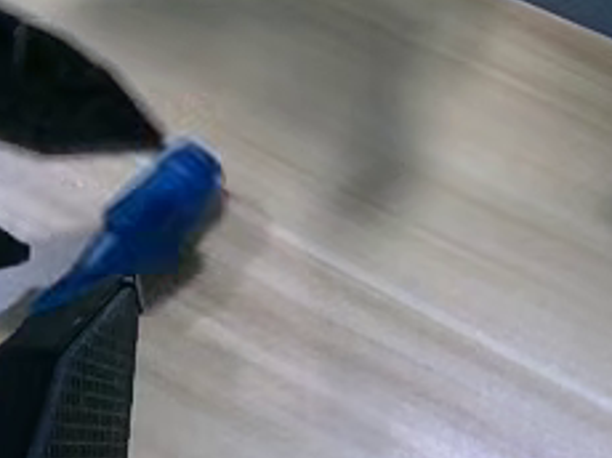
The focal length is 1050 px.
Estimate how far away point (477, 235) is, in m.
0.24
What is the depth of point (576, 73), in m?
0.27
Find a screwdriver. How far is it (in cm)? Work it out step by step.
Position in the image: (145, 219)
Endpoints: (105, 219), (171, 273)
Size in pixels = sqrt((171 - 105)**2 + (273 - 219)**2) = 85 px
True size ~ 2.0 cm
Distance = focal length * true size / size in pixels = 1050 * 2.0 / 85 = 24.7 cm
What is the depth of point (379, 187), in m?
0.25
